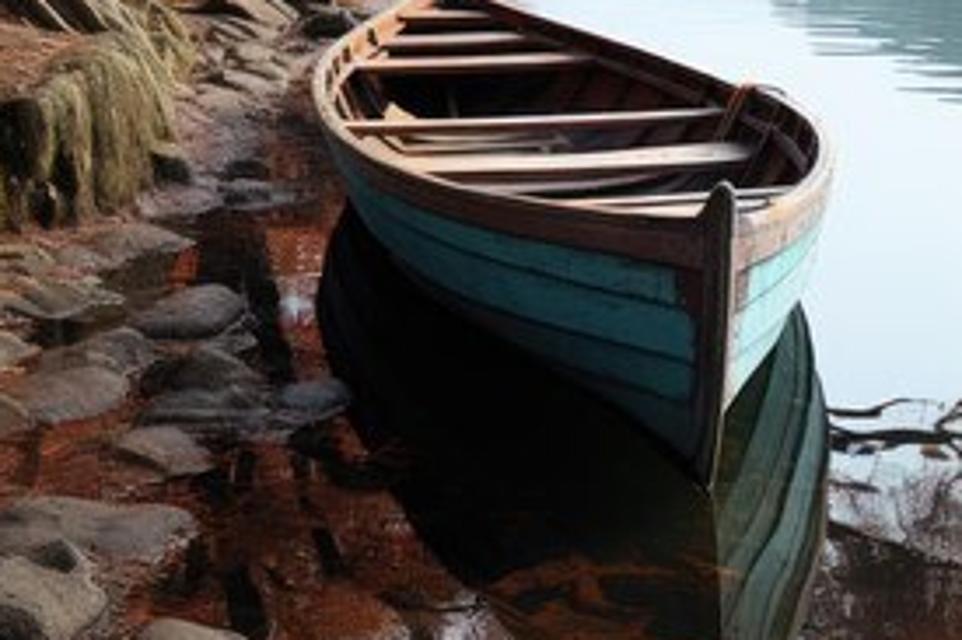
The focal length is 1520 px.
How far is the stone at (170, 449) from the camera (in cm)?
544.9
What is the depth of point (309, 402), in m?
6.293
